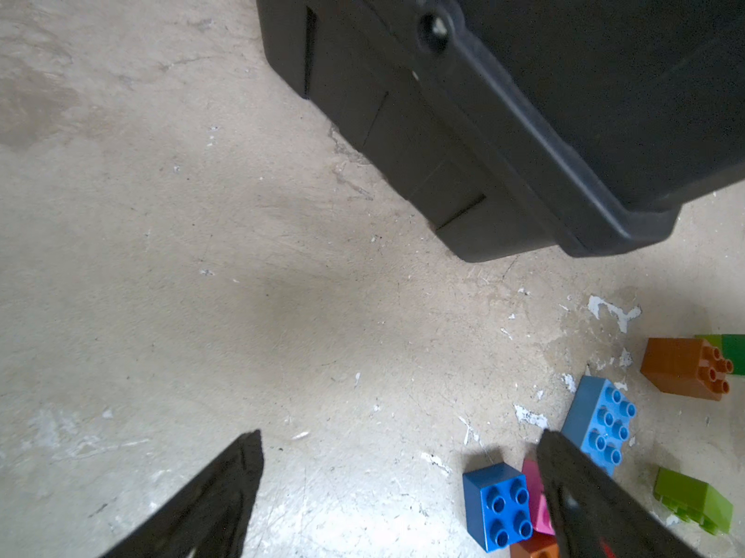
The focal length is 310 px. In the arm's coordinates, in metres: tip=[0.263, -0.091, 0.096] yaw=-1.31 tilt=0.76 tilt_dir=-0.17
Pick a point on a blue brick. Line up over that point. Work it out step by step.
Blue brick: pixel (496, 491)
Spot straight below the gripper: (348, 403)
Error right in the picture ~ 0.081 m
Error up in the picture ~ -0.046 m
Picture right, in the arm's axes = (cos(yaw), sin(yaw)) = (cos(-1.31), sin(-1.31)) = (0.258, -0.966)
Picture up, in the arm's axes = (-sin(yaw), cos(yaw)) = (0.966, 0.258)
Move = error right * picture right + error up * picture up = 0.081 * (0.258, -0.966) + (-0.046) * (0.966, 0.258) = (-0.024, -0.090) m
Target = tip + move = (0.263, -0.091) + (-0.024, -0.090) = (0.239, -0.181) m
Distance to move = sqrt((-0.024)**2 + (-0.090)**2) = 0.093 m
Already lined up (within 0.02 m)? 0.093 >= 0.02, so no
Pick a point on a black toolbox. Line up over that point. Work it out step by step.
Black toolbox: pixel (545, 121)
Spot straight below the gripper: (348, 403)
Error right in the picture ~ 0.037 m
Error up in the picture ~ 0.095 m
Picture right, in the arm's axes = (cos(yaw), sin(yaw)) = (cos(-1.31), sin(-1.31)) = (0.258, -0.966)
Picture up, in the arm's axes = (-sin(yaw), cos(yaw)) = (0.966, 0.258)
Move = error right * picture right + error up * picture up = 0.037 * (0.258, -0.966) + 0.095 * (0.966, 0.258) = (0.101, -0.011) m
Target = tip + move = (0.263, -0.091) + (0.101, -0.011) = (0.364, -0.102) m
Distance to move = sqrt(0.101**2 + (-0.011)**2) = 0.102 m
Already lined up (within 0.02 m)? 0.102 >= 0.02, so no
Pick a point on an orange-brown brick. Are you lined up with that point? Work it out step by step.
Orange-brown brick: pixel (685, 367)
Spot straight below the gripper: (348, 403)
Error right in the picture ~ 0.245 m
Error up in the picture ~ 0.012 m
Picture right, in the arm's axes = (cos(yaw), sin(yaw)) = (cos(-1.31), sin(-1.31)) = (0.258, -0.966)
Picture up, in the arm's axes = (-sin(yaw), cos(yaw)) = (0.966, 0.258)
Move = error right * picture right + error up * picture up = 0.245 * (0.258, -0.966) + 0.012 * (0.966, 0.258) = (0.075, -0.234) m
Target = tip + move = (0.263, -0.091) + (0.075, -0.234) = (0.338, -0.325) m
Distance to move = sqrt(0.075**2 + (-0.234)**2) = 0.246 m
Lined up (within 0.02 m)? 0.246 >= 0.02, so no
